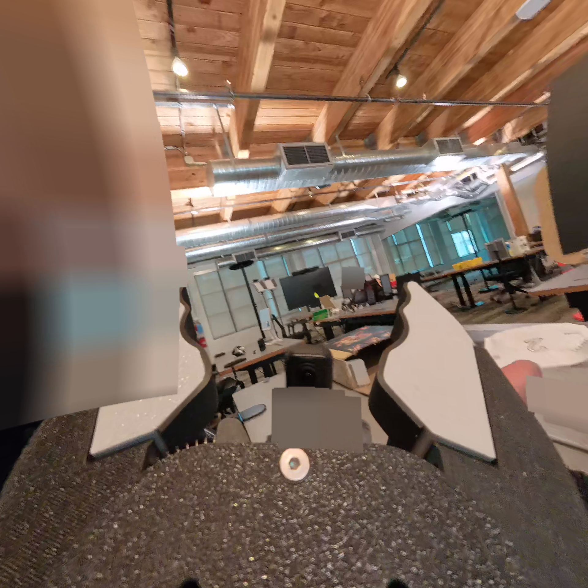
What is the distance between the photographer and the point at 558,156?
1.779ft

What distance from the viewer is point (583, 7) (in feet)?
9.03

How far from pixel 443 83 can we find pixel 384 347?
3.93 m

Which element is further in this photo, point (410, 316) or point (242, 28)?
point (242, 28)

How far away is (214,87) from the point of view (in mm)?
2572

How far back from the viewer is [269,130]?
3451mm

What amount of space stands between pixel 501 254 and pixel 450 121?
2496 mm

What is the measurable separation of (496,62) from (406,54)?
1.83m

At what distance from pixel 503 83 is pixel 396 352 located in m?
5.43

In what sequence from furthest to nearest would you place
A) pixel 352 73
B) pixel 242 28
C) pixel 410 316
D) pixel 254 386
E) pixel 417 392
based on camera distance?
1. pixel 352 73
2. pixel 242 28
3. pixel 254 386
4. pixel 410 316
5. pixel 417 392

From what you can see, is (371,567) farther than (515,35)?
No

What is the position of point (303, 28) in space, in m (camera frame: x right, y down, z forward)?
(0.086, -2.442, 2.272)

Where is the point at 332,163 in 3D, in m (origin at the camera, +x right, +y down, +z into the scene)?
(0.488, -1.645, 3.106)

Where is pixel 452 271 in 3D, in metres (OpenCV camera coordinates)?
(2.817, -0.395, 4.394)

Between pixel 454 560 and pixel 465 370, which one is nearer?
pixel 454 560

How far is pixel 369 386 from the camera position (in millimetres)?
571

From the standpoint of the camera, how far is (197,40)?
2108mm

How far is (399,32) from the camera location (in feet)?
7.20

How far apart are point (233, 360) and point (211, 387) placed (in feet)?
7.48

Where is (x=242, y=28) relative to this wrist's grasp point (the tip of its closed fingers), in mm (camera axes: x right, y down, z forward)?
(-439, -2247, 1956)

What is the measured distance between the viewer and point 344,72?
285.7 cm

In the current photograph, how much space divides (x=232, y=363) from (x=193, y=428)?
6.795ft

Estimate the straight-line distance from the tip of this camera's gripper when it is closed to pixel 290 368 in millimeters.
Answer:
113

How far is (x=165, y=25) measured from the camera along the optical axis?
1955 mm

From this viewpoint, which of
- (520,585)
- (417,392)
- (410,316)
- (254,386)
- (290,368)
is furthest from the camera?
(254,386)

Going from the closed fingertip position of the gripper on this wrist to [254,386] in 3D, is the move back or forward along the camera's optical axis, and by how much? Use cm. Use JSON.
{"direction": "forward", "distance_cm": 74.5}

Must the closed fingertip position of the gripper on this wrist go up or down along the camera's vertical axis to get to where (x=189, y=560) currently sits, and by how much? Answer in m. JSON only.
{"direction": "down", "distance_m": 0.051}
